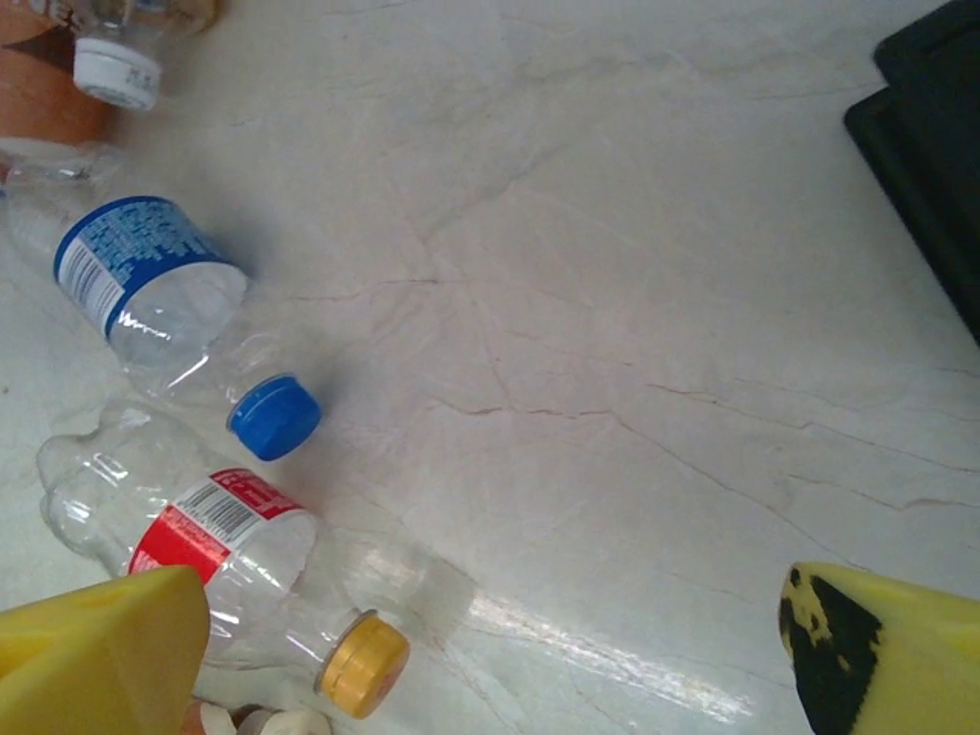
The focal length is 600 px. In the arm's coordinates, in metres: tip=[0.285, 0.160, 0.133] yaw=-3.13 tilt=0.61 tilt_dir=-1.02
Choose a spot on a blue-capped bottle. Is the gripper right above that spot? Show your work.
Blue-capped bottle: at (120, 248)
Where the gripper would land: (612, 489)
Gap right in the picture ~ -0.171 m
Gap up in the picture ~ 0.089 m
Picture right, in the arm's axes = (cos(yaw), sin(yaw)) = (cos(-3.13), sin(-3.13)) = (-1.000, -0.012)
Picture up, in the arm's axes = (-sin(yaw), cos(yaw)) = (0.012, -1.000)
Move = gap right * picture right + gap up * picture up = -0.171 * (-1.000, -0.012) + 0.089 * (0.012, -1.000) = (0.172, -0.087) m
Target = tip + move = (0.285, 0.160) + (0.172, -0.087) = (0.457, 0.073) m
Distance to move = sqrt(0.172**2 + (-0.087)**2) = 0.193 m
Lined up (within 0.02 m)? 0.193 >= 0.02, so no
